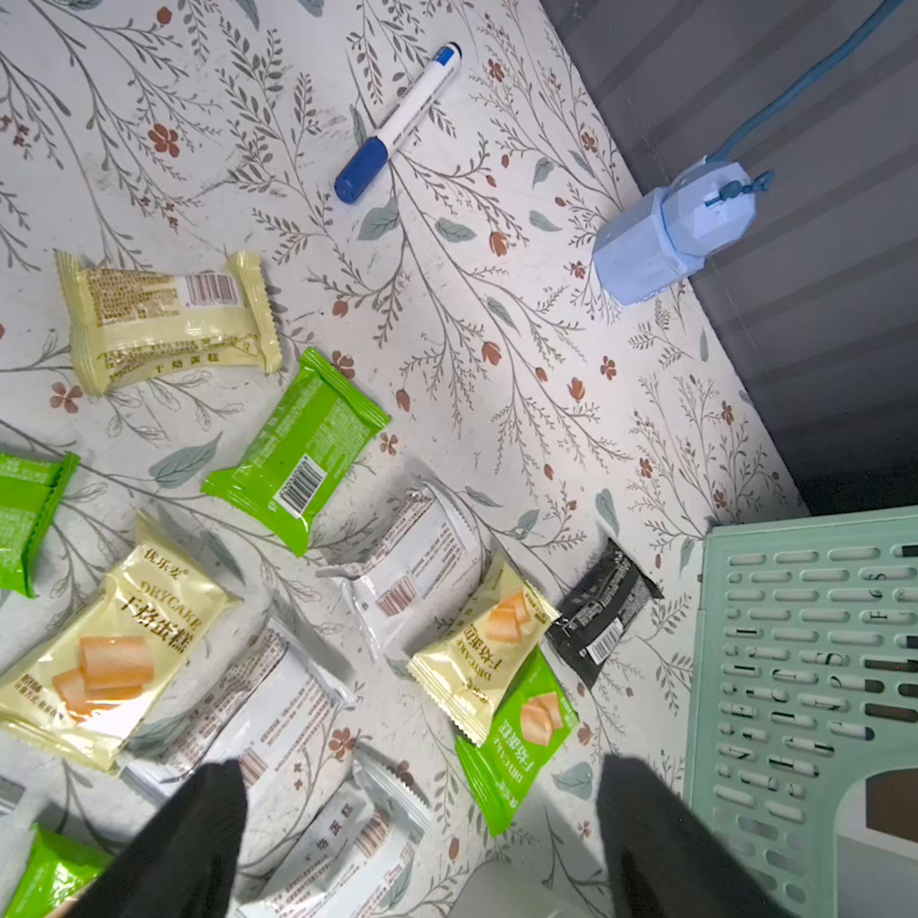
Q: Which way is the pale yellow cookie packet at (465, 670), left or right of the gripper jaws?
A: right
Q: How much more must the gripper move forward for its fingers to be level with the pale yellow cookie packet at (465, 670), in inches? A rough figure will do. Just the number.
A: 6
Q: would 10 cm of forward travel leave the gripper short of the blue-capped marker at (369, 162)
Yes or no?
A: yes
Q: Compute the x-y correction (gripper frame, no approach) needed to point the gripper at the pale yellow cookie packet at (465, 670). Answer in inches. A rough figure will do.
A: 1 to the right; 5 down
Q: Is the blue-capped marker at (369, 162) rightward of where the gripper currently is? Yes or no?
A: no
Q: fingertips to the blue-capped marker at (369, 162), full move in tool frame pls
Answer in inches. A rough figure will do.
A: 1 to the left; 4 up; 11 forward
